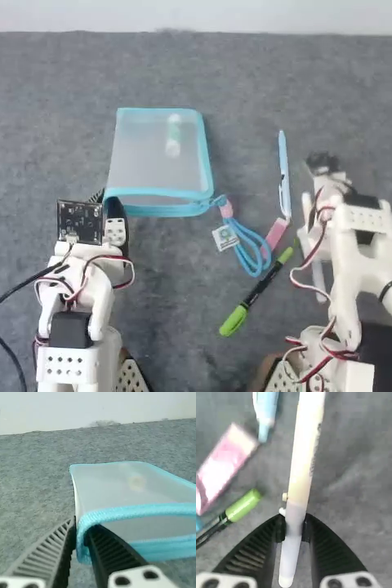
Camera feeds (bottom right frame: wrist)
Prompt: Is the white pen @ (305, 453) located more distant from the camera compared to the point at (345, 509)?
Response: Nope.

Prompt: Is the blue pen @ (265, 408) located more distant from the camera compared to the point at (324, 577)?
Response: Yep.

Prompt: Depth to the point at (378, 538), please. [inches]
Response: 5.4 in.

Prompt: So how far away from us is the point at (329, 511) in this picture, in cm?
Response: 13.3 cm.

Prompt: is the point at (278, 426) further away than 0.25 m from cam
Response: Nope.

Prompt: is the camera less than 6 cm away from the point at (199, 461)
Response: Nope.

